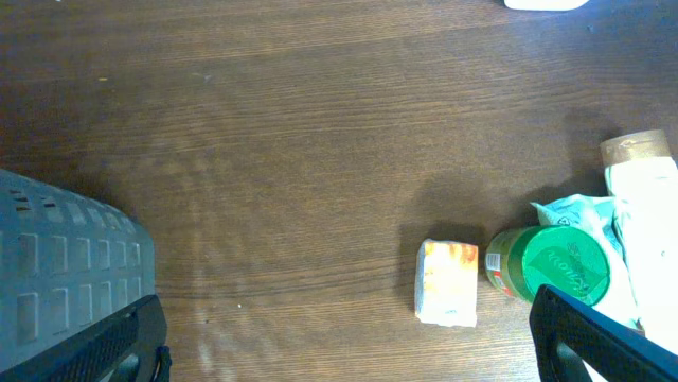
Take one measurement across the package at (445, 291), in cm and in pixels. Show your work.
Actual size ≈ 7.6 cm
Endpoints: (445, 325), (447, 241)
Apparent size = √((447 − 445)² + (325 − 241)²) = 84 px
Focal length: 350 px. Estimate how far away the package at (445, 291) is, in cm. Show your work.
Depth = focal length × actual size ÷ apparent size = 350 × 7.6 ÷ 84 = 31.7 cm
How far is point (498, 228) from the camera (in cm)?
35.3
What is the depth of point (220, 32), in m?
0.41
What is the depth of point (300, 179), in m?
0.37
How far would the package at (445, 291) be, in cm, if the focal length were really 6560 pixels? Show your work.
Depth = focal length × actual size ÷ apparent size = 6560 × 7.6 ÷ 84 = 593.5 cm
